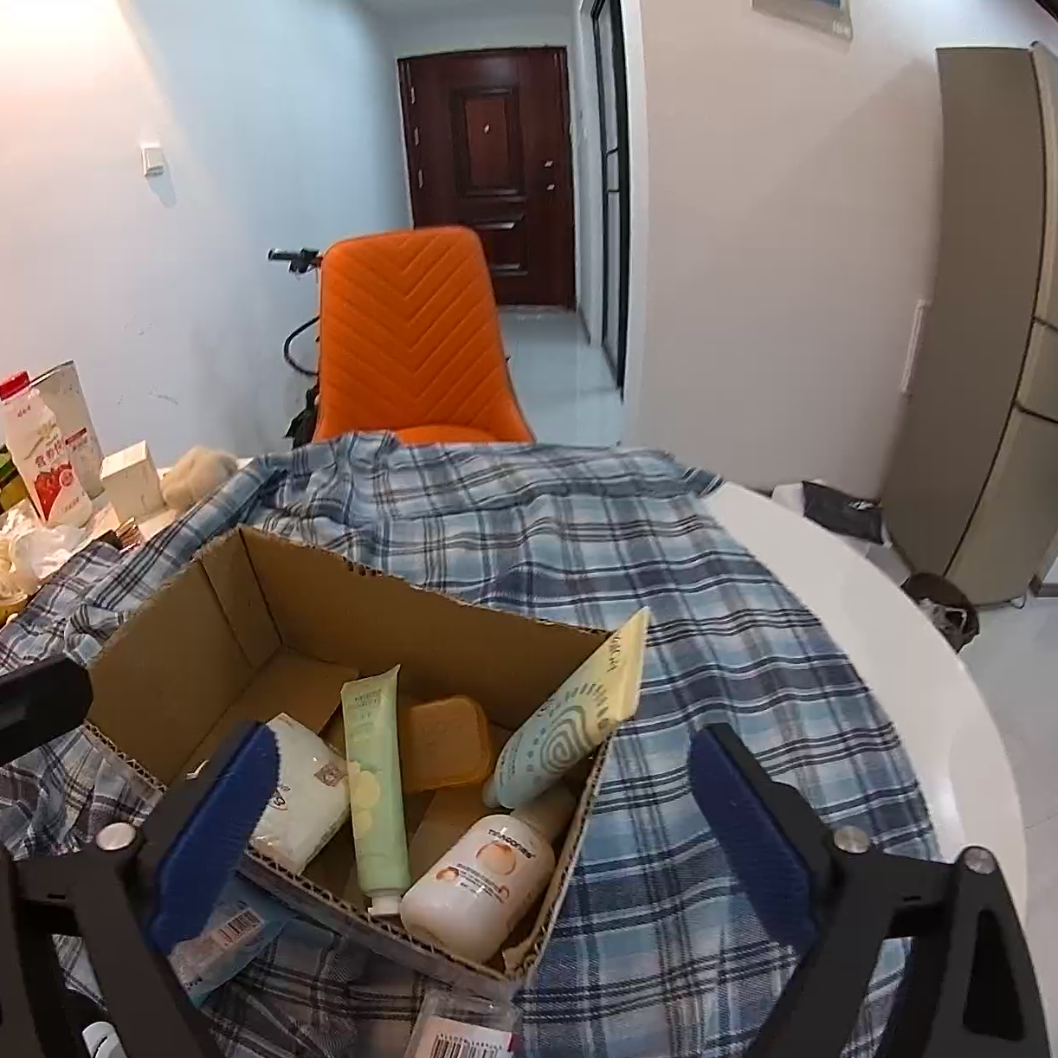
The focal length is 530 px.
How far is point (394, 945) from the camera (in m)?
0.125
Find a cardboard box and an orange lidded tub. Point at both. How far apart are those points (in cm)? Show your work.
Cardboard box: at (196, 640), depth ≈ 25.1 cm
Orange lidded tub: at (448, 744), depth ≈ 23.2 cm
Offset in the image plane ≈ 14.1 cm
Depth offset = 25.1 - 23.2 = 1.9 cm
Distance = √(offset in the image plane² + depth offset²) = √(14.1² + 1.9²) = 14.2 cm
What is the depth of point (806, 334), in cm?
123.8
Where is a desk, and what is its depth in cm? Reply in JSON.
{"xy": [906, 657], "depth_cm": 28.0}
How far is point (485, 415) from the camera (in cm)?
112.4
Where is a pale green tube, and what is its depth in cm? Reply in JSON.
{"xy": [376, 791], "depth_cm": 20.9}
